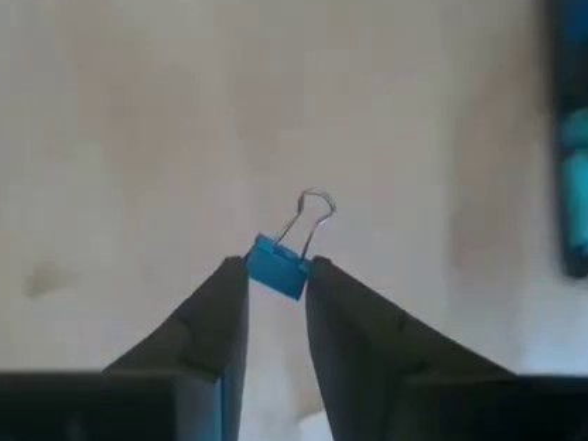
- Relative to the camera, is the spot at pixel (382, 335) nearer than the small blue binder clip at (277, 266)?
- Yes
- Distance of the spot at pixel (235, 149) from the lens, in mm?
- 180 mm
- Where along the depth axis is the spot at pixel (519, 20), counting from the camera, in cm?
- 21.2 cm
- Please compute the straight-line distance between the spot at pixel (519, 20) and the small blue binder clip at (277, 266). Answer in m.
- 0.179 m
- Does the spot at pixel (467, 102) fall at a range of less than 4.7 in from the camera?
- No
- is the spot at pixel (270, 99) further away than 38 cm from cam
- No
